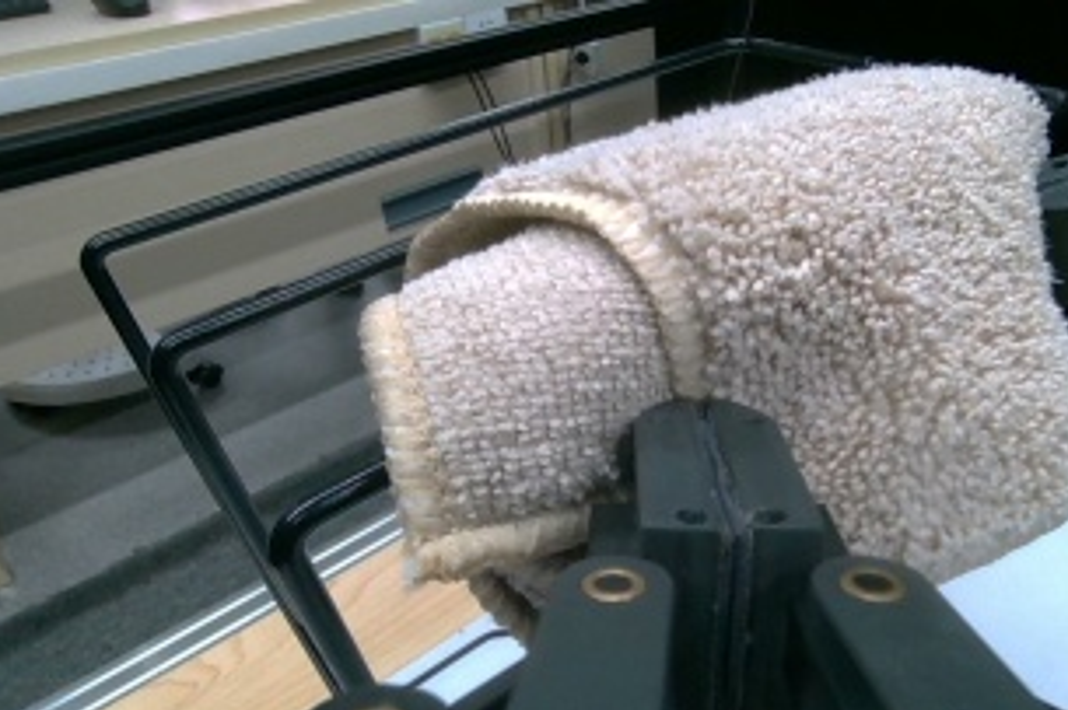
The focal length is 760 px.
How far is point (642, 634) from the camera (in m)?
0.062
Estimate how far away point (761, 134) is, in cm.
12.6
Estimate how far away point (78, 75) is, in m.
0.961
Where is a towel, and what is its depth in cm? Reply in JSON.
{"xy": [789, 299], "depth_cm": 11.9}
